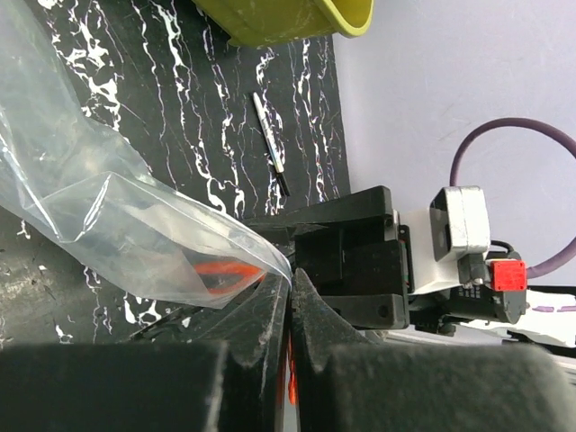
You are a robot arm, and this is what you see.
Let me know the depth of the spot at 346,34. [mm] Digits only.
424
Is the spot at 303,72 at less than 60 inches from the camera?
yes
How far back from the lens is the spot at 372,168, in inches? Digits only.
31.6
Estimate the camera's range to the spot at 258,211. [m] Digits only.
0.562
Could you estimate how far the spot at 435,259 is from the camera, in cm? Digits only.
26.0
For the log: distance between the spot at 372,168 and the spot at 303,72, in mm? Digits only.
253
